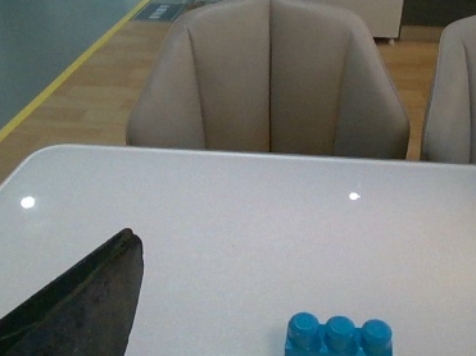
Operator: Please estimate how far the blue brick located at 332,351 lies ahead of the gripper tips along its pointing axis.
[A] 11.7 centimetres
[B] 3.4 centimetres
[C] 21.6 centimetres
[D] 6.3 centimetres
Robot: C
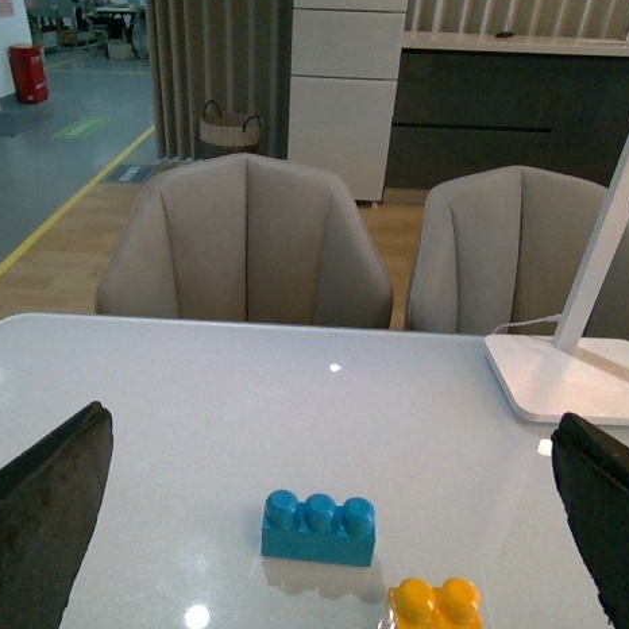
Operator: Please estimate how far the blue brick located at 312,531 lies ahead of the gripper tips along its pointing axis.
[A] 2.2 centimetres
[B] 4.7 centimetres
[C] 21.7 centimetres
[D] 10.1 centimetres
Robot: C
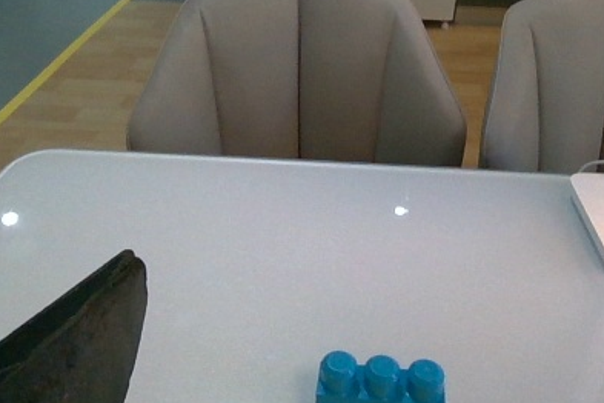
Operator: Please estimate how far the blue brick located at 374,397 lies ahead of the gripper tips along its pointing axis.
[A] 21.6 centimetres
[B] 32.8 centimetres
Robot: A
